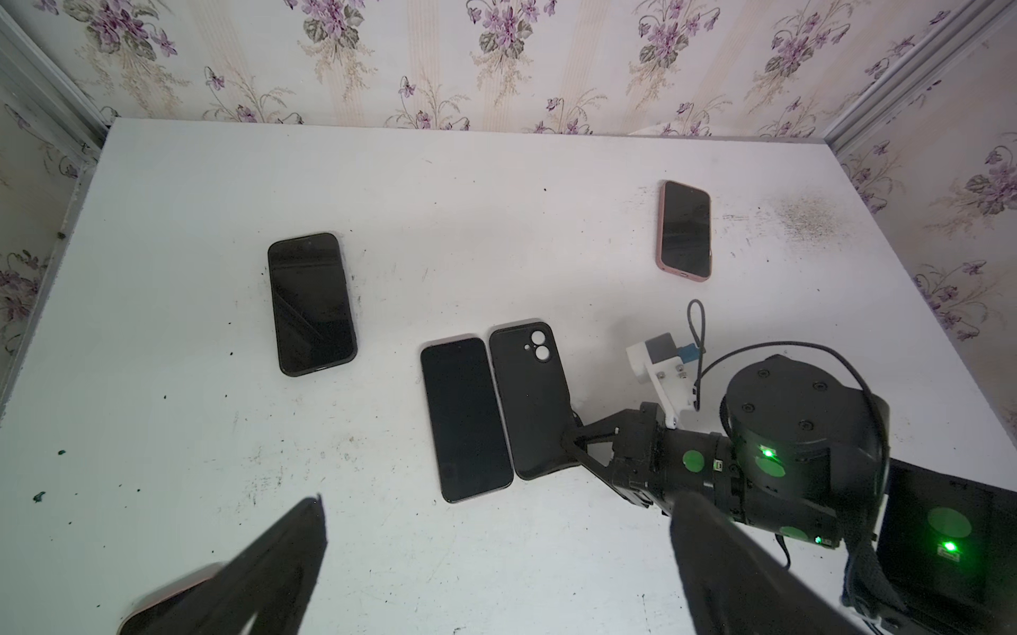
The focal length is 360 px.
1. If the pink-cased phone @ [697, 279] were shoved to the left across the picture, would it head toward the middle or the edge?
The middle
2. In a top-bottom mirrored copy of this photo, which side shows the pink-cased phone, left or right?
Right
